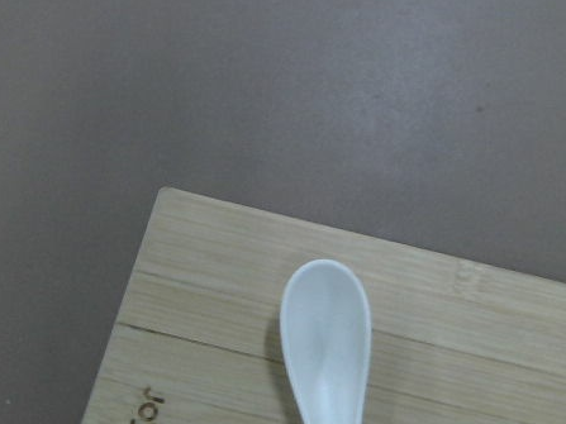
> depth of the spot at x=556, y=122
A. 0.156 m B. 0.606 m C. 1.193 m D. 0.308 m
D.
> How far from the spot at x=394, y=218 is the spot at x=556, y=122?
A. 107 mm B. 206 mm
A.
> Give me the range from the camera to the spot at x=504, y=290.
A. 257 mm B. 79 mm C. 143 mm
A.
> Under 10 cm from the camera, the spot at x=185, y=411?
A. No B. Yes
A.
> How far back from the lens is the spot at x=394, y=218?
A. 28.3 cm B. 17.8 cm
A.
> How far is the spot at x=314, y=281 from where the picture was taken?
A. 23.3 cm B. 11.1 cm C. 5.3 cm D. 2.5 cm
A.
